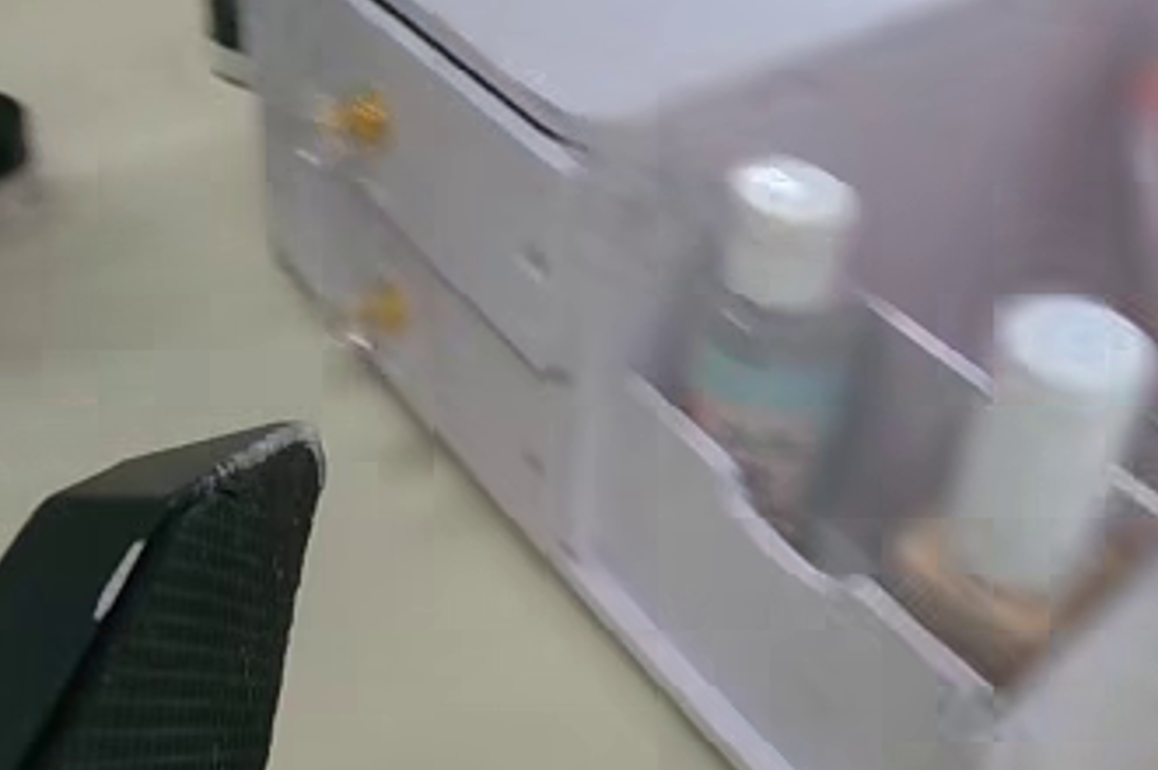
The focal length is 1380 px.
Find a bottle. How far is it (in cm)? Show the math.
Location: (995, 568)
Edges: (962, 657), (1118, 313)
Apparent size = √((1118 - 962)² + (657 - 313)²) = 378 px
Actual size ≈ 6.4 cm
Depth = focal length · actual size / apparent size = 1380 · 6.4 / 378 = 23.4 cm
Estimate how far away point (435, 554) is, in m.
0.33
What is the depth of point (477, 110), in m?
0.28
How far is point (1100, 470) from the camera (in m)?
0.21
